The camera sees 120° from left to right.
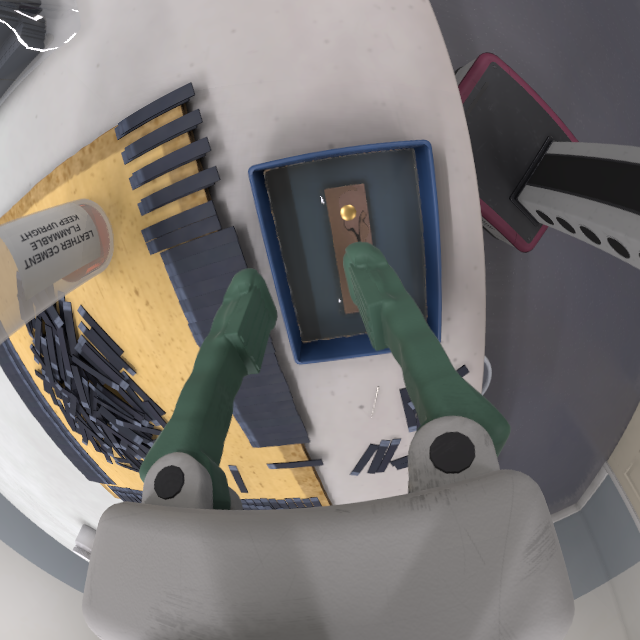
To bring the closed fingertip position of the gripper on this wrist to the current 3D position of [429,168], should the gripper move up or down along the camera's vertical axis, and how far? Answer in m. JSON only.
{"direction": "up", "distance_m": 0.066}

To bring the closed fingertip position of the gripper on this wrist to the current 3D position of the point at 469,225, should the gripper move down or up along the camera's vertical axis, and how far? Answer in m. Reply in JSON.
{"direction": "up", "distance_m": 0.049}

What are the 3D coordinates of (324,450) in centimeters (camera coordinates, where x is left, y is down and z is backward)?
(-0.5, 13.3, -29.5)

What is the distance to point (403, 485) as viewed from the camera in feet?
1.074

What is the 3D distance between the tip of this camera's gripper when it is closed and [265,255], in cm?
7.9

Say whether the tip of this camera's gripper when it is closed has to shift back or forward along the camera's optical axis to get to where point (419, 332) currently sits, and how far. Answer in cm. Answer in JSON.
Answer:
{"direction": "back", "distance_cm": 5.1}

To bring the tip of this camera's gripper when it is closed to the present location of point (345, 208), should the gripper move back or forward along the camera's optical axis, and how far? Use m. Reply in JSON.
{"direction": "forward", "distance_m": 0.043}

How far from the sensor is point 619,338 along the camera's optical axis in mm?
1063

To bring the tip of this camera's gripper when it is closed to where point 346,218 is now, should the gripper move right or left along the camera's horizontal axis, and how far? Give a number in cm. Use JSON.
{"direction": "right", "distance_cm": 2.1}

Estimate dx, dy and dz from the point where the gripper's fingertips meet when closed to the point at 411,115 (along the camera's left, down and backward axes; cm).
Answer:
(-6.1, -11.0, -1.9)

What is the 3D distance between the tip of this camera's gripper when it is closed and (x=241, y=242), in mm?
87

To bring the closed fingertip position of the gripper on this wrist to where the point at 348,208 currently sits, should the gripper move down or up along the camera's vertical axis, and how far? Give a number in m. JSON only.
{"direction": "up", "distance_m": 0.052}

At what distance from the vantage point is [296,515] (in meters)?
0.041

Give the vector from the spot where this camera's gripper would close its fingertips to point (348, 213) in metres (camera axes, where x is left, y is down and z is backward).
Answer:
(-0.023, -0.050, -0.044)

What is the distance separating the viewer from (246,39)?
13.1cm

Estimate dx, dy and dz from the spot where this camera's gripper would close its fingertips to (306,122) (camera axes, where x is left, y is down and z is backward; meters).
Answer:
(0.003, -0.104, -0.024)

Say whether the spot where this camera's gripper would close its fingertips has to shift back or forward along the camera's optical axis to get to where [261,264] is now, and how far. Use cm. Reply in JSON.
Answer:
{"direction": "forward", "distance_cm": 7.0}
